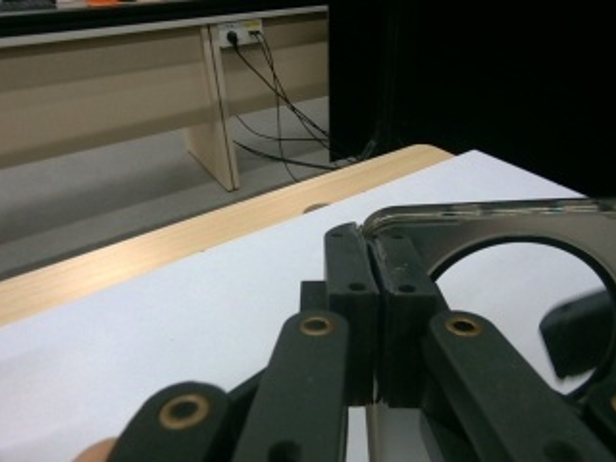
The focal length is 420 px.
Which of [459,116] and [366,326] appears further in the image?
[459,116]

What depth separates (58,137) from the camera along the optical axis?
4.719ft

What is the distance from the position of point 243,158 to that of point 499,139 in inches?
50.41

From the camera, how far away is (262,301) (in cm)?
35.6

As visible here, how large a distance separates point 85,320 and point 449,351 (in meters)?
0.351

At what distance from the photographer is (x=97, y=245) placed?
5.204 feet

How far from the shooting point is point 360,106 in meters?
1.493

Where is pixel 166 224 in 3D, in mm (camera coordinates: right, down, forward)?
(-559, -27, 1686)

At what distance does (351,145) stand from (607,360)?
60.67 inches

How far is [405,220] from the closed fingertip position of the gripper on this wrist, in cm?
1.6

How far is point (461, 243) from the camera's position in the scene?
0.115m

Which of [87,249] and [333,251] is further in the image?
[87,249]

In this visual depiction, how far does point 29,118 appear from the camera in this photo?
1366mm

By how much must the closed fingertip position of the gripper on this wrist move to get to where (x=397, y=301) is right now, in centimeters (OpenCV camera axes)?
(0.1, 0.5, -3.7)

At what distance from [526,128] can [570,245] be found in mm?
1129

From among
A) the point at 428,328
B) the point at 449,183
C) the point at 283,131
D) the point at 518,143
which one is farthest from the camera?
the point at 283,131

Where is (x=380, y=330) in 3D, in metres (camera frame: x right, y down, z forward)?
(0.014, 0.019, 0.082)

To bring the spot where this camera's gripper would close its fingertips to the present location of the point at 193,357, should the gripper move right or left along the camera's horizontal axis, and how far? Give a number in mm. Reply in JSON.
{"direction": "left", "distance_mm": 99}

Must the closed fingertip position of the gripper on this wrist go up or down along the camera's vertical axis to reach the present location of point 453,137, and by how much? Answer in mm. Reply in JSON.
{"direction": "up", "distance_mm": 307}

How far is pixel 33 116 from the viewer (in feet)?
4.495

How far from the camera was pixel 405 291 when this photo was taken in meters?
0.079

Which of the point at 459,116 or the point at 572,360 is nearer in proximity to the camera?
the point at 572,360

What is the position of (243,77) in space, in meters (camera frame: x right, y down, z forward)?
(-0.246, -0.591, 1.624)

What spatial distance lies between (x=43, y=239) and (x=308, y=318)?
1861 millimetres

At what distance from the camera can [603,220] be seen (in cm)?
10.6

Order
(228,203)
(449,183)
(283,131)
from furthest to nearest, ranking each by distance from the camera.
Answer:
1. (283,131)
2. (228,203)
3. (449,183)

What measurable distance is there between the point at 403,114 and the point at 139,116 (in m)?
0.943
